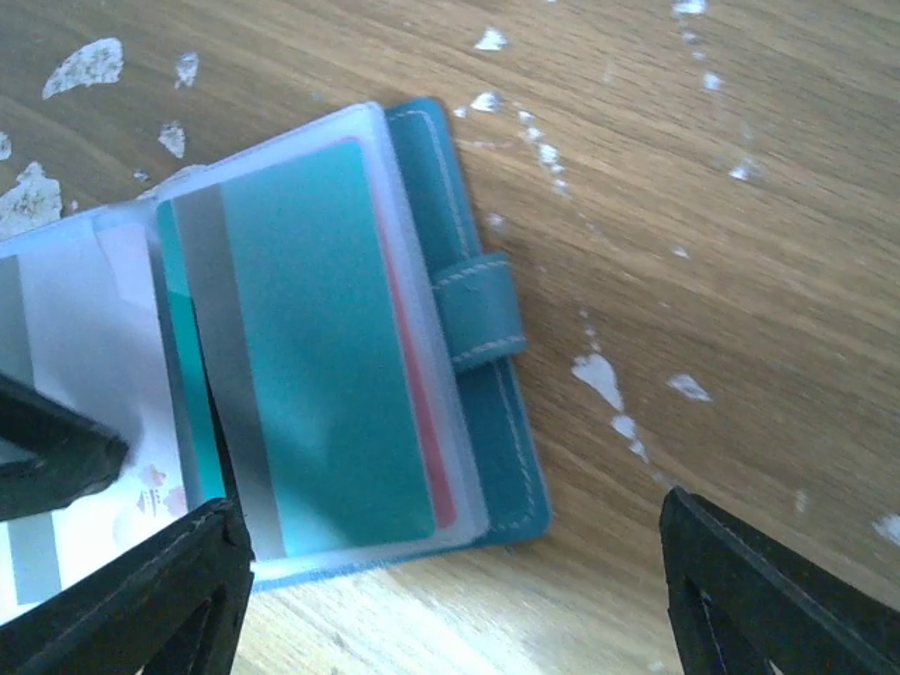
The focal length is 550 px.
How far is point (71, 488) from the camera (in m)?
0.122
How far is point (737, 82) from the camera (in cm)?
12.0
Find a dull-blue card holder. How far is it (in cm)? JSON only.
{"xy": [473, 287], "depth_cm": 11.5}
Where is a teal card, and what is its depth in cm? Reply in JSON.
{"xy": [276, 245], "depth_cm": 12.2}
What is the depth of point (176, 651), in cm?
8.0
